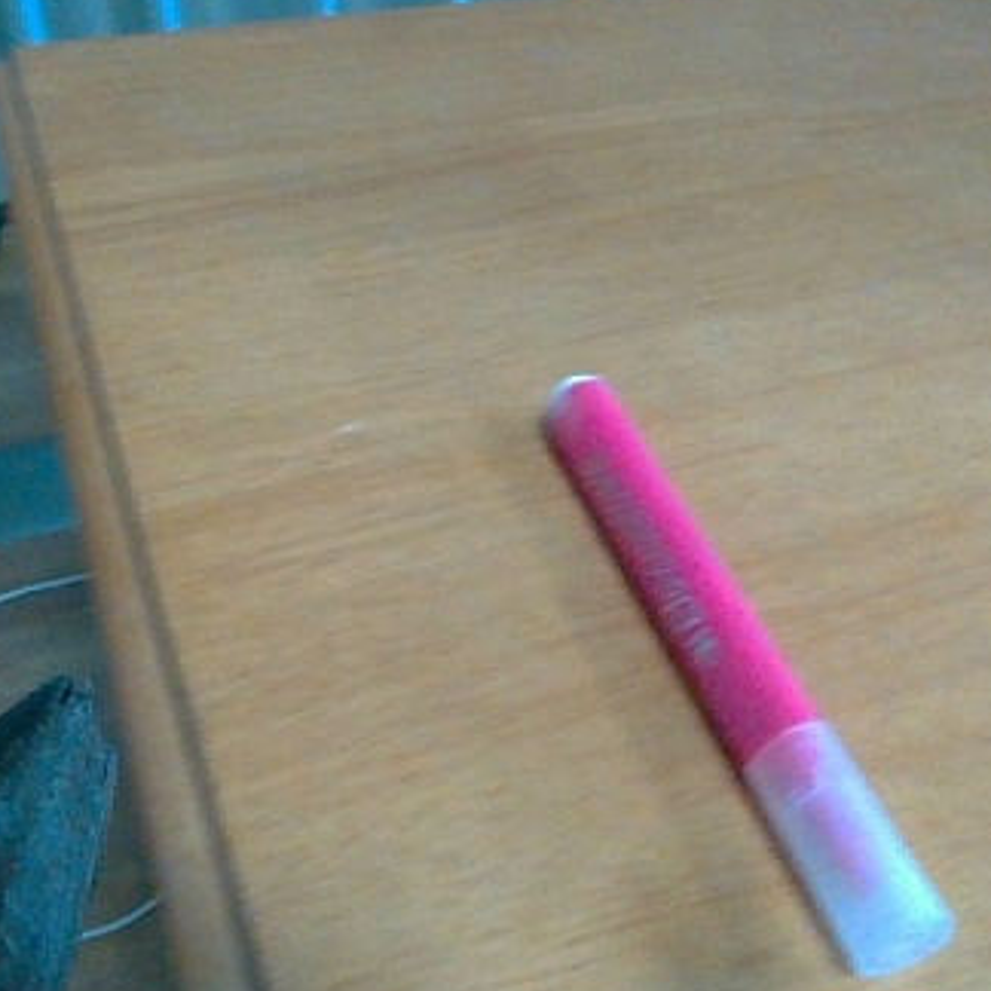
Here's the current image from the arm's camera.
From the wrist camera view, is the pink marker on the gripper's left side?
Answer: no
Would moving the gripper 4 cm in its pointing direction leave it still before the pink marker?
Answer: yes
